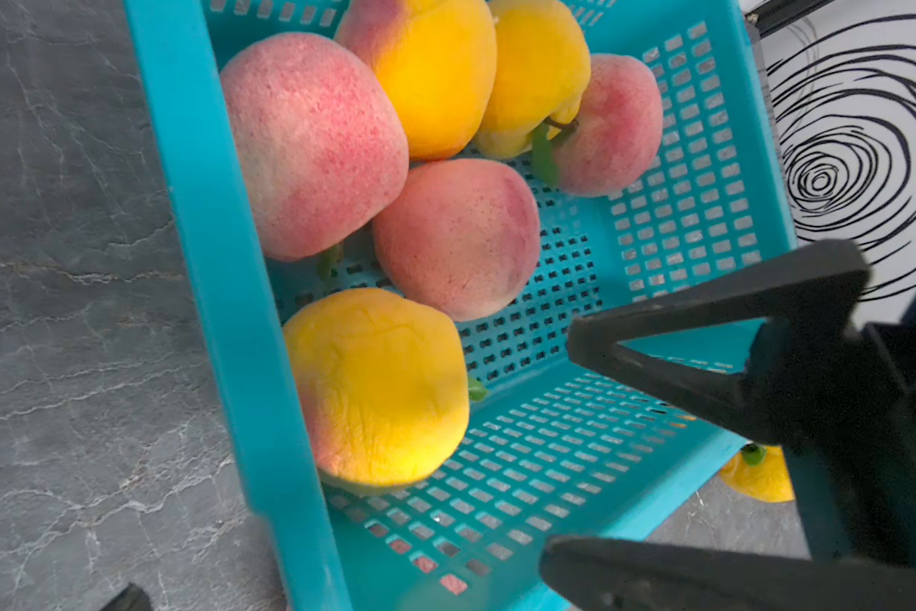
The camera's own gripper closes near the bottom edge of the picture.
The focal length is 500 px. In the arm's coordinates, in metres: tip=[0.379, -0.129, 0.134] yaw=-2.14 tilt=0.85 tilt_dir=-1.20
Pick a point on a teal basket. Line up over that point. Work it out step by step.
Teal basket: at (417, 593)
Spot straight below the gripper: (335, 580)
Error right in the image: about 0.040 m
Error up in the image: about -0.015 m
Image right, in the arm's axes = (cos(yaw), sin(yaw)) = (cos(-2.14), sin(-2.14)) = (-0.539, -0.842)
Image up, in the arm's axes = (-sin(yaw), cos(yaw)) = (0.842, -0.539)
Move = error right * image right + error up * image up = 0.040 * (-0.539, -0.842) + (-0.015) * (0.842, -0.539) = (-0.034, -0.026) m
Target = tip + move = (0.379, -0.129) + (-0.034, -0.026) = (0.345, -0.155) m
Length of the move = sqrt((-0.034)^2 + (-0.026)^2) = 0.043 m
Lined up already (within 0.02 m)? 0.043 >= 0.02, so no
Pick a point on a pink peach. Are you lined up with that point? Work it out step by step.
Pink peach: at (319, 136)
Spot straight below the gripper: (335, 580)
Error right in the image: about 0.006 m (measured in the arm's xy plane; from this camera angle, the point appears left of the landing spot)
Error up in the image: about 0.117 m
Image right, in the arm's axes = (cos(yaw), sin(yaw)) = (cos(-2.14), sin(-2.14)) = (-0.539, -0.842)
Image up, in the arm's axes = (-sin(yaw), cos(yaw)) = (0.842, -0.539)
Move = error right * image right + error up * image up = 0.006 * (-0.539, -0.842) + 0.117 * (0.842, -0.539) = (0.095, -0.068) m
Target = tip + move = (0.379, -0.129) + (0.095, -0.068) = (0.474, -0.197) m
Length of the move = sqrt(0.095^2 + (-0.068)^2) = 0.117 m
Lined up (within 0.02 m)? 0.117 >= 0.02, so no
